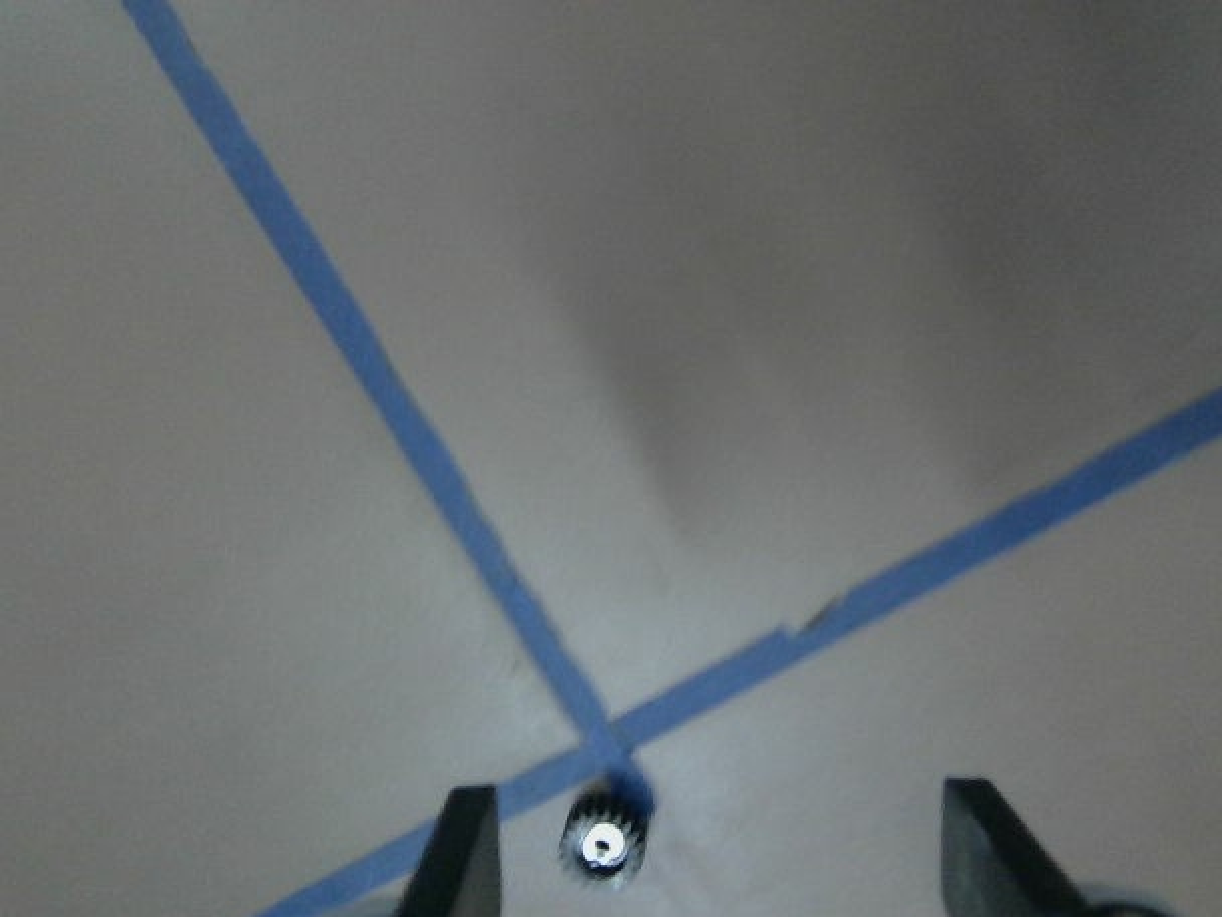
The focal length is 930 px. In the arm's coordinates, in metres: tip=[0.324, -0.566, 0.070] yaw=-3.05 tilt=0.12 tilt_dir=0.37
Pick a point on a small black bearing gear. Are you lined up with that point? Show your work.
Small black bearing gear: at (605, 833)
Going straight down, the gripper lands at: (728, 672)
Gap right in the picture ≈ -0.032 m
Gap up in the picture ≈ -0.043 m
Picture right, in the arm's axes = (cos(yaw), sin(yaw)) = (cos(-3.05), sin(-3.05)) = (-0.996, -0.091)
Picture up, in the arm's axes = (-sin(yaw), cos(yaw)) = (0.091, -0.996)
Move = gap right × picture right + gap up × picture up = -0.032 × (-0.996, -0.091) + (-0.043) × (0.091, -0.996) = (0.028, 0.046) m
New position = tip + move = (0.324, -0.566) + (0.028, 0.046) = (0.352, -0.520) m
Length of the move = √(0.028² + 0.046²) = 0.054 m
Lined up (within 0.02 m)? 0.054 ≥ 0.02, so no
